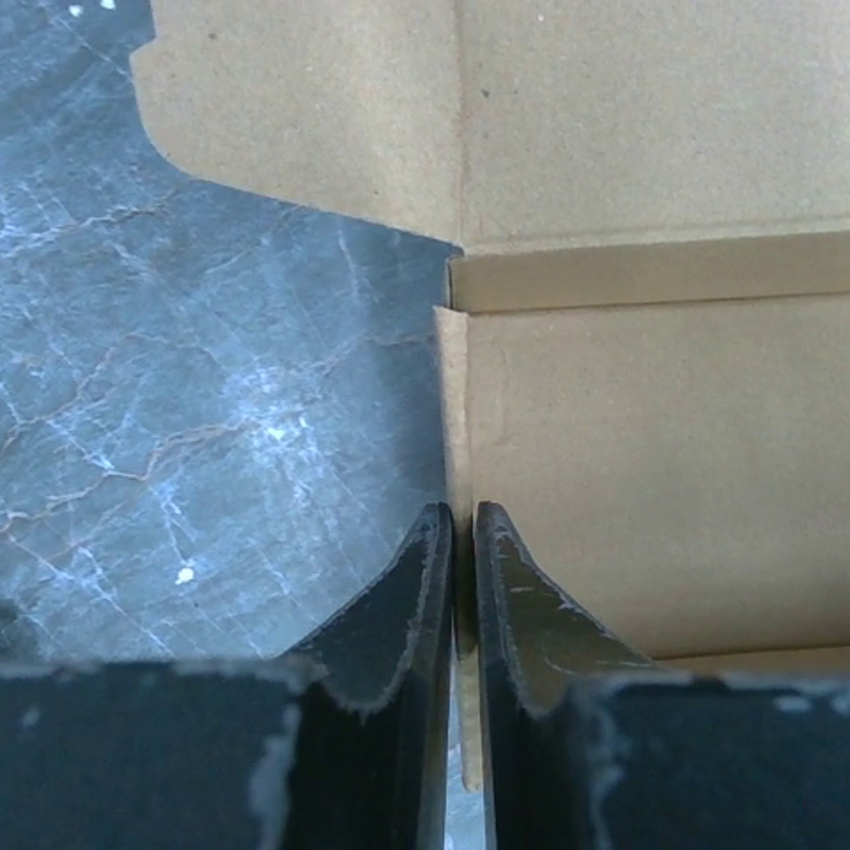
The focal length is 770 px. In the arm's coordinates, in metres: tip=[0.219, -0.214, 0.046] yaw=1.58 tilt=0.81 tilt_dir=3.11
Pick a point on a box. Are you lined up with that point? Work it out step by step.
Box: at (803, 208)
Where the gripper would land if lowered straight down: (459, 493)
Offset right in the picture ≈ 0.060 m
Offset up in the picture ≈ 0.057 m
Picture right, in the arm's axes = (cos(yaw), sin(yaw)) = (cos(1.58), sin(1.58)) = (-0.009, 1.000)
Picture up, in the arm's axes = (-sin(yaw), cos(yaw)) = (-1.000, -0.009)
Move = offset right × picture right + offset up × picture up = 0.060 × (-0.009, 1.000) + 0.057 × (-1.000, -0.009) = (-0.058, 0.059) m
Goal = tip + move = (0.219, -0.214) + (-0.058, 0.059) = (0.161, -0.155) m
Distance to move = √((-0.058)² + 0.059²) = 0.083 m
Lined up (within 0.02 m)? 0.083 ≥ 0.02, so no
